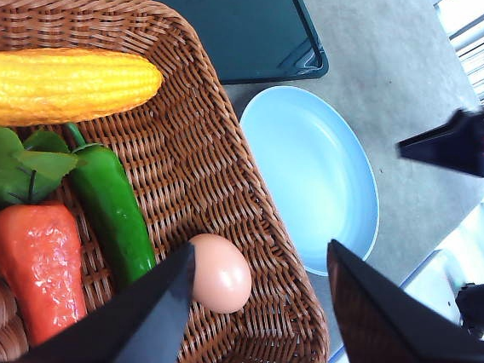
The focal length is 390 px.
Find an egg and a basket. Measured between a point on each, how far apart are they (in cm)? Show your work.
Egg: at (222, 284), depth: about 26.0 cm
Basket: at (181, 146), depth: about 31.5 cm
Difference across the image: about 10.3 cm
Depth difference = 31.5 - 26.0 = 5.5 cm
Total distance = sqrt(difference across the image^2 + depth difference^2) = sqrt(10.3^2 + 5.5^2) = 11.7 cm
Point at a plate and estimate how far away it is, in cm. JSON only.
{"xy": [311, 158], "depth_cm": 44.3}
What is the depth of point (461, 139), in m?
0.352
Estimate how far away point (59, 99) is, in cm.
23.0
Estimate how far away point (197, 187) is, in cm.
31.1
